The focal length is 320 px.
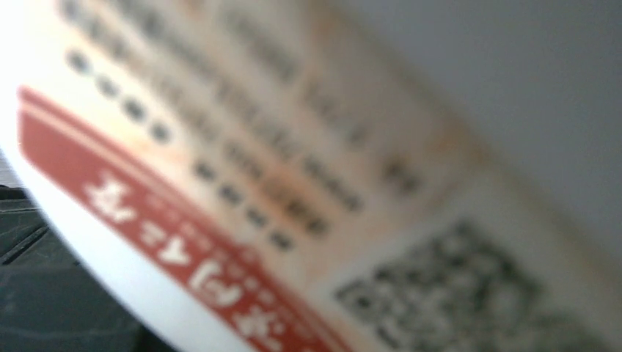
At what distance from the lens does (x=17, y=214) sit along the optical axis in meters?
0.134

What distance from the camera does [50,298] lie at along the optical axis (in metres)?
0.032

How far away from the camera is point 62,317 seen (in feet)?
0.100

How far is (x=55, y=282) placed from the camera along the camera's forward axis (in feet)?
0.109

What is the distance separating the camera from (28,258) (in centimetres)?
12.9
